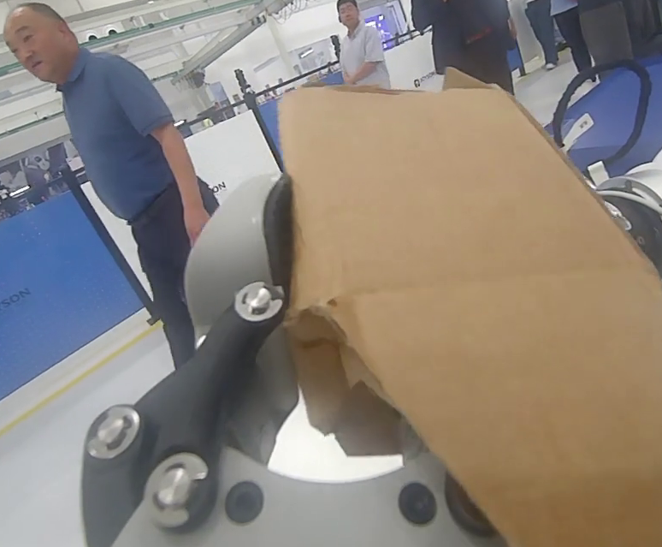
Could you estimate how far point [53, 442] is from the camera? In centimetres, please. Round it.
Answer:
Around 225 cm.
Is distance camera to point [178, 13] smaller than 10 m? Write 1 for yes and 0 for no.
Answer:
1
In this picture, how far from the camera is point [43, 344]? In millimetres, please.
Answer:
Around 2748 mm.
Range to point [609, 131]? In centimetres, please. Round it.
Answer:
Around 66 cm.
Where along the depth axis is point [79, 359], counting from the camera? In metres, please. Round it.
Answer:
Around 3.01 m.
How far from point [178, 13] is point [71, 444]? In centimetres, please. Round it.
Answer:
Around 509 cm.
